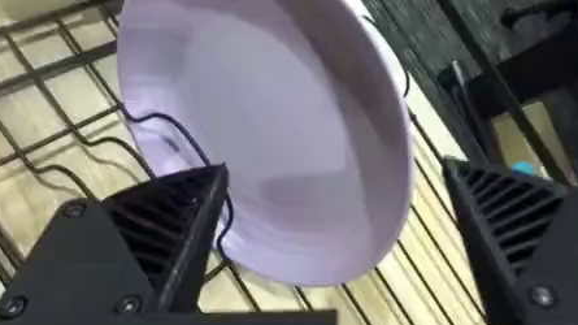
> From where this photo was taken, how far away is the lavender plate at (266, 128) in cm? Leave out the unit.
23.9
> Does the gap between the lens and the surface at (360, 56) exceed 9 cm?
Yes.
> Let me know the depth of the surface at (486, 229). I need it in cm. Leave out the unit.
14.4
> Please compute the straight-line distance between the surface at (360, 56) and the lavender plate at (266, 128). I need it in cm. Leave out the unit.
7.9
> Depth of the surface at (9, 122) from the viewer in cm? Leave out the unit.
27.2
> Identify the one closer to the camera: the surface at (192, 216) or the surface at (151, 108).
surface at (192, 216)
